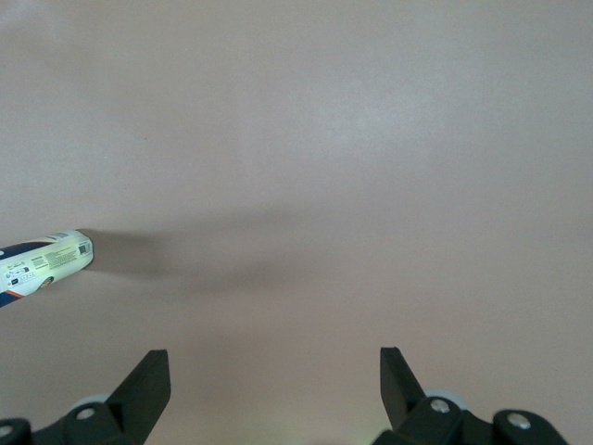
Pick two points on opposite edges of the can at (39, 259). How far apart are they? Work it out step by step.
Physical size ≈ 7.0 cm
Edge pixels: (31, 240), (50, 283)
Size in pixels = √((50 − 31)² + (283 − 240)²) = 47 px
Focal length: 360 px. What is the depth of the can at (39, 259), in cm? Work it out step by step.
Distance from the camera = focal length × physical size ÷ size in pixels = 360 × 7.0 ÷ 47 = 53.6 cm
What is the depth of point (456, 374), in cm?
65.5
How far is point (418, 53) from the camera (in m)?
0.56
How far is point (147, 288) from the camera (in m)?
0.65
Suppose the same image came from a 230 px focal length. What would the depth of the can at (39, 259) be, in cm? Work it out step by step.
Distance from the camera = focal length × physical size ÷ size in pixels = 230 × 7.0 ÷ 47 = 34.3 cm
